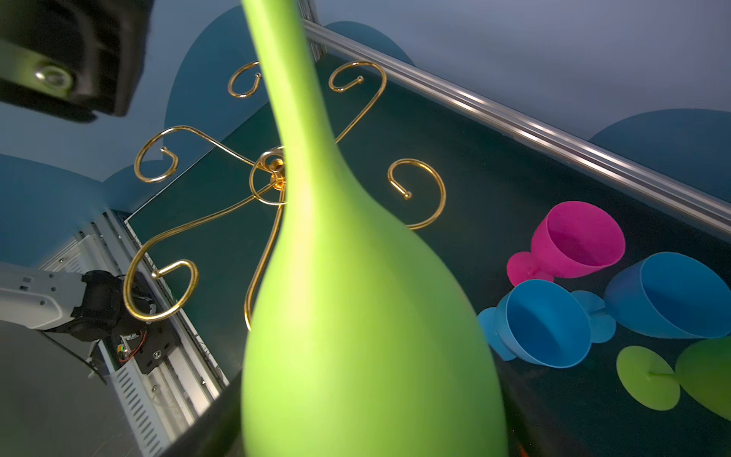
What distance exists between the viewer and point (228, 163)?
2.192 ft

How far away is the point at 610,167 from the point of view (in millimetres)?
459

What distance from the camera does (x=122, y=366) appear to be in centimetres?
47.2

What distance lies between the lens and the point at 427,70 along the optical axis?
2.102 feet

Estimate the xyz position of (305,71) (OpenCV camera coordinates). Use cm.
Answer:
(-1.4, -2.9, 5.7)

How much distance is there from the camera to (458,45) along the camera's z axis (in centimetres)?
54.1

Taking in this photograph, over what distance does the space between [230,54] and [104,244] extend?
53.4 centimetres

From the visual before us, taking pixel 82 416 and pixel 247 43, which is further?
pixel 247 43

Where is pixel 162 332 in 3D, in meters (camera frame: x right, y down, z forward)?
(-0.390, 0.219, 0.485)

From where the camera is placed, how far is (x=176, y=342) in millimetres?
477

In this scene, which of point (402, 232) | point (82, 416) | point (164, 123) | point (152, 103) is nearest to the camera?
point (402, 232)

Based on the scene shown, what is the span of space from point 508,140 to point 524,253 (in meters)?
0.253

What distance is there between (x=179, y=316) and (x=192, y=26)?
1.969ft

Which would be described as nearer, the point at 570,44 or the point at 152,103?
the point at 570,44

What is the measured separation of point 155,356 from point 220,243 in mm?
215

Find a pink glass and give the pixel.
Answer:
[573,245]

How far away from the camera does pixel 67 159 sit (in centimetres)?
54.5

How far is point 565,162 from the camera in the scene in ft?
1.784
